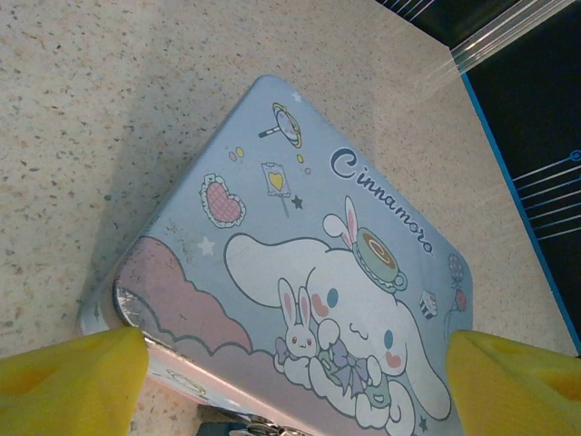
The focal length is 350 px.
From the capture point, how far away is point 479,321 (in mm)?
361

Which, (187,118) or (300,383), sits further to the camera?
(187,118)

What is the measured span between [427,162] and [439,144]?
0.205 ft

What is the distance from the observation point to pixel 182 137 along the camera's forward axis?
21.2cm

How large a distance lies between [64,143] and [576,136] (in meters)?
0.70

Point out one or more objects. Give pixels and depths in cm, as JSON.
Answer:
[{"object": "box", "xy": [300, 227], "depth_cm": 13.6}]

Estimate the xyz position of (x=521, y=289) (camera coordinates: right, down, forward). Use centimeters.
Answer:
(30.3, 9.4, 45.8)

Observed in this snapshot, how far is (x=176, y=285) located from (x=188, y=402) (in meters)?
0.09

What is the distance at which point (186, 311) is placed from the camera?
0.322 ft

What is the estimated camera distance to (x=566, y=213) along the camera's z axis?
0.57 meters

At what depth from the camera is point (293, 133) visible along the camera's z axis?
6.00 inches

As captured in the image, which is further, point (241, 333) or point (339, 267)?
point (339, 267)

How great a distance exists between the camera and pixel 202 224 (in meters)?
0.11

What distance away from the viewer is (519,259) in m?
0.49

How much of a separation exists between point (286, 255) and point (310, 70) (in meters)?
0.25

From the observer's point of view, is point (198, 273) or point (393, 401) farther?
point (393, 401)

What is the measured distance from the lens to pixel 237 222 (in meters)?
0.12

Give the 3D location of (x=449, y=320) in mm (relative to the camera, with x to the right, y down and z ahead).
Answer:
(81, 52, 179)
